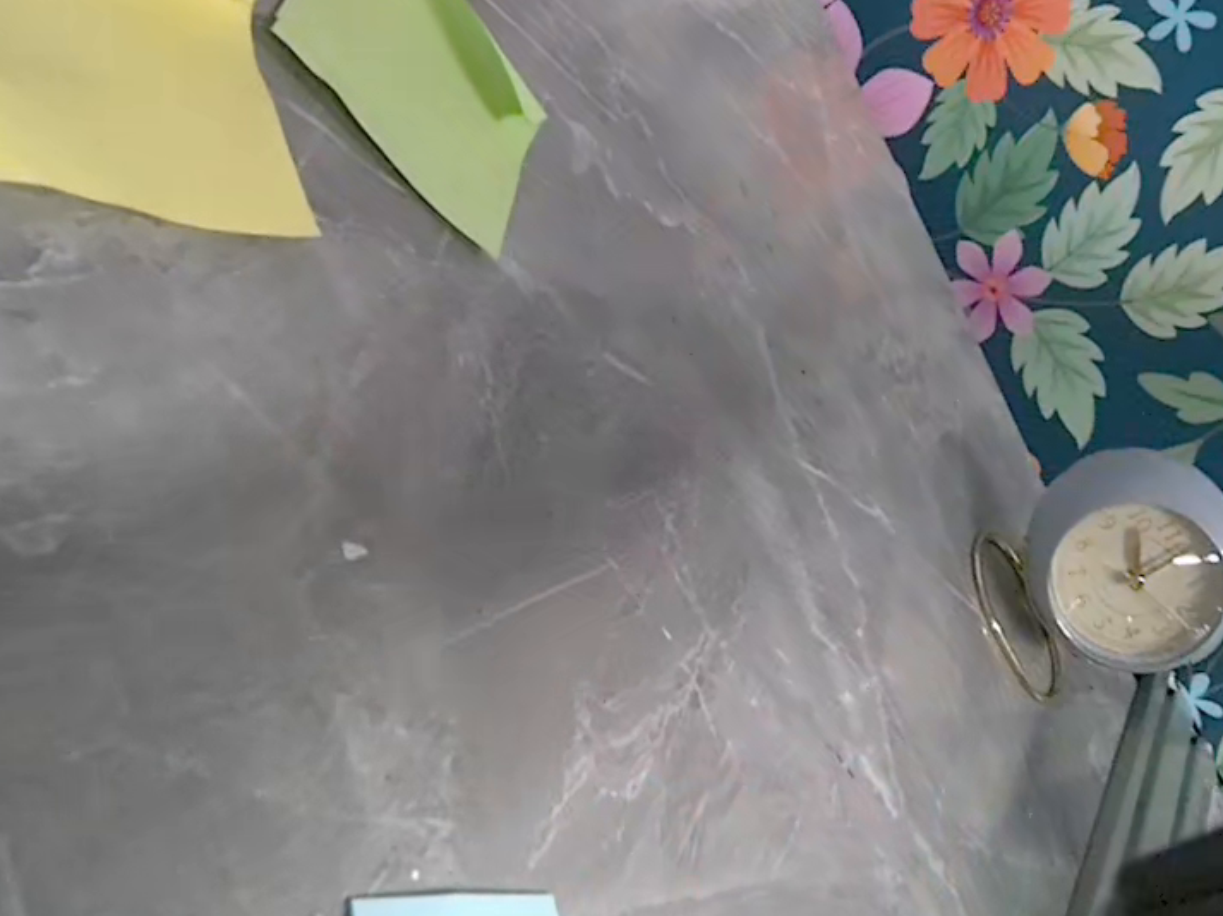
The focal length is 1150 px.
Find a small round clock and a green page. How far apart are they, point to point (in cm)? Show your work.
Small round clock: at (1129, 568), depth ≈ 47.8 cm
Green page: at (374, 18), depth ≈ 29.9 cm
Difference across the image ≈ 30.3 cm
Depth difference = 47.8 - 29.9 = 17.9 cm
Distance = √(difference across the image² + depth difference²) = √(30.3² + 17.9²) = 35.2 cm
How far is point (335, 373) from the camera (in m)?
0.247
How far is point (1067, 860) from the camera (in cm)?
46.3
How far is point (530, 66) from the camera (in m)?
0.359
